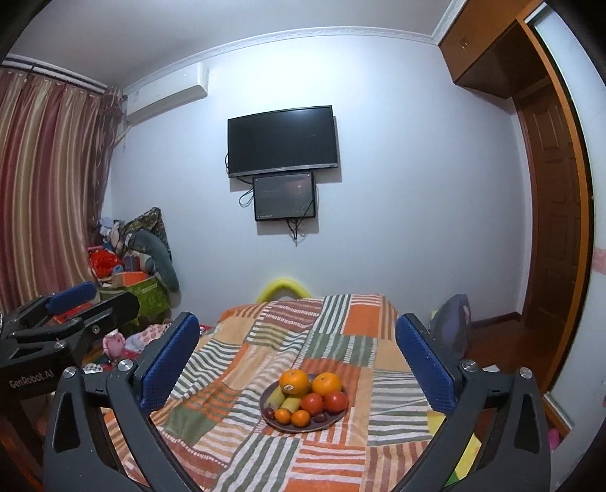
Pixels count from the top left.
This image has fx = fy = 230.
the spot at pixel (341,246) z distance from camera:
1.53 m
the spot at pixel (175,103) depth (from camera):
1.50 m
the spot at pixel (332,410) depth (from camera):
0.38 m
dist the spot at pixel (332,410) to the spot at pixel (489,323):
1.95 m
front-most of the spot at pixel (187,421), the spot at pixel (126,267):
the spot at pixel (187,421)
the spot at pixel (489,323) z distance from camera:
1.45 m
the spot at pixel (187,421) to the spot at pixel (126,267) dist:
1.49 m
